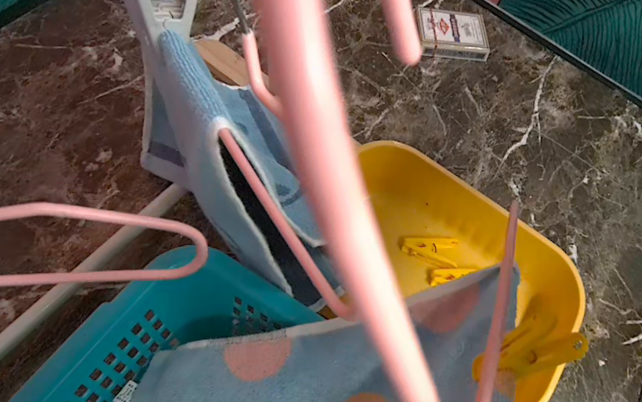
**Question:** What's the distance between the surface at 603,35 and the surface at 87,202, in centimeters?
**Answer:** Around 64.8 cm.

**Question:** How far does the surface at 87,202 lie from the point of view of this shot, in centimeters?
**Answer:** Its depth is about 49.4 cm.

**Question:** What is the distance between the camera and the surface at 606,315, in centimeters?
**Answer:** The surface at 606,315 sits about 45.7 cm away.

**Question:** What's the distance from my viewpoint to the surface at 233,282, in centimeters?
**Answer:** Estimated at 35.2 cm.

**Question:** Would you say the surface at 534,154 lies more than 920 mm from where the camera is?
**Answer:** No.

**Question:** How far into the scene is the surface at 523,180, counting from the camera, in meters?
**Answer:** Looks like 0.533 m.

